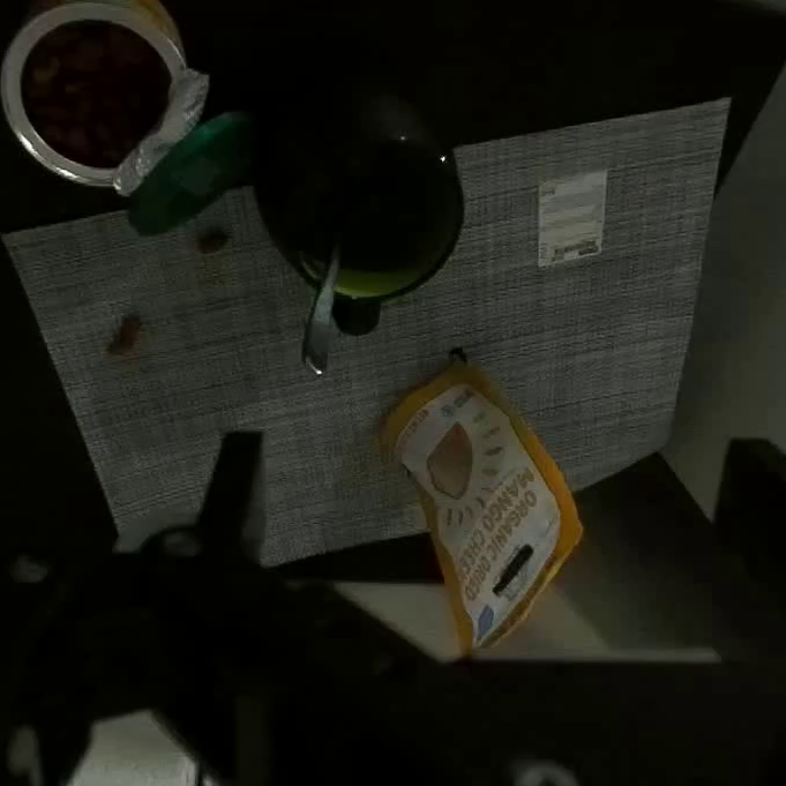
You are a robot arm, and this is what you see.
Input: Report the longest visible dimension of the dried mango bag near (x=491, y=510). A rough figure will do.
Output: It measures roughly 17 cm.
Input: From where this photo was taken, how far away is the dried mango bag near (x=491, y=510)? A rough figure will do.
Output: About 53 cm.
